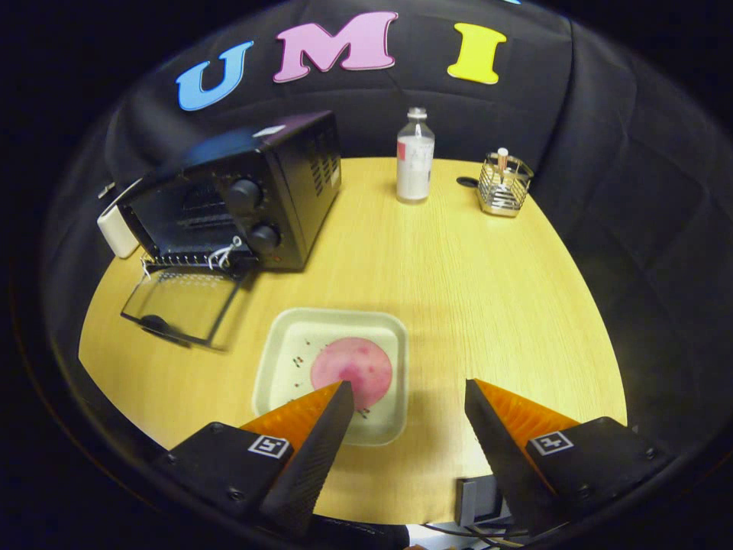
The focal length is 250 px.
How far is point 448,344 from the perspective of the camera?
0.246 m

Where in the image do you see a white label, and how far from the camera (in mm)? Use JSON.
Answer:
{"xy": [415, 156], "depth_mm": 360}

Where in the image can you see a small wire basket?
(503,186)

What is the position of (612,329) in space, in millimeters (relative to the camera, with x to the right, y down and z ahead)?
(713, 180, 447)

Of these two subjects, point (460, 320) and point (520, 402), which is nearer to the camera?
point (520, 402)

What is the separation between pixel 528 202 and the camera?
42.7 centimetres

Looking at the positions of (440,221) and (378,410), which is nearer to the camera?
(378,410)

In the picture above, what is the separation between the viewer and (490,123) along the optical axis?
0.564m

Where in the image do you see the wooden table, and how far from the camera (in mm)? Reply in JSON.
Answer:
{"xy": [476, 283], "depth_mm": 297}

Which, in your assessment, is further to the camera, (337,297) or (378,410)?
(337,297)

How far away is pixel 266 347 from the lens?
0.818ft

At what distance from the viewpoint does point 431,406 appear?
20.2cm

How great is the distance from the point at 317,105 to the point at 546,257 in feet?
2.388

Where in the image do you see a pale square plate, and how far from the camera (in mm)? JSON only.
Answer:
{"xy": [285, 359], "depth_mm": 255}

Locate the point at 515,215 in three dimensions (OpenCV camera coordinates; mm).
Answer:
(262, -128, 380)

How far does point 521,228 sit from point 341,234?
30.4cm

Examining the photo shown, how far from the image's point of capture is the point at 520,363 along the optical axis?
8.44 inches

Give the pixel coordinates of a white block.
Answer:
[116,231]

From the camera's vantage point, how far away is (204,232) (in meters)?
0.404

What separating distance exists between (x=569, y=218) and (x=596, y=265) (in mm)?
214

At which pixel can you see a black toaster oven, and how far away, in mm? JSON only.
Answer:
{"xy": [247, 195], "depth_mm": 217}

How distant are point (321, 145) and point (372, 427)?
0.408 m

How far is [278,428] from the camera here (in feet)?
0.279
